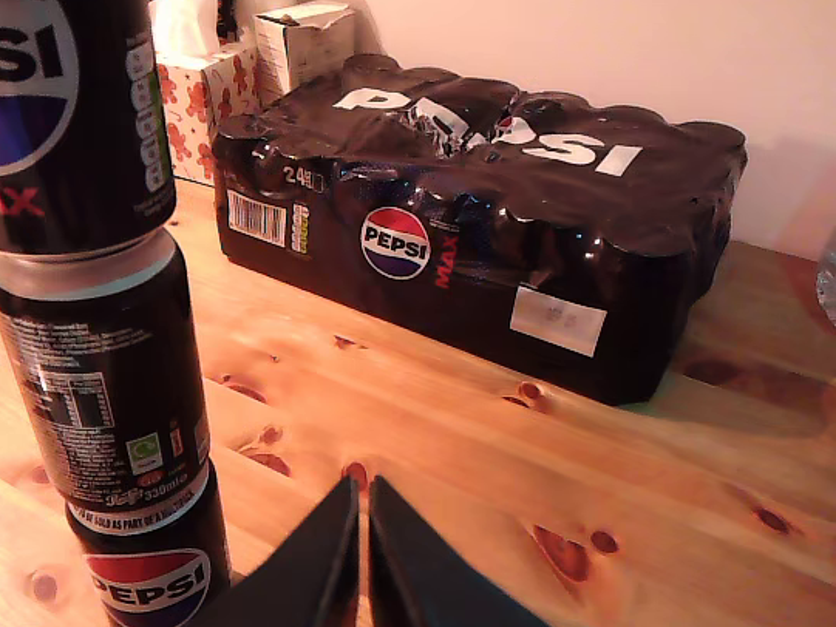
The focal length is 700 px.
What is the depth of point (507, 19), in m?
0.671
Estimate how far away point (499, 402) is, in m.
0.497
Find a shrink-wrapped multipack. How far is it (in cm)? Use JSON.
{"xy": [496, 209], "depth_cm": 47.7}
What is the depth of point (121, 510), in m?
0.268
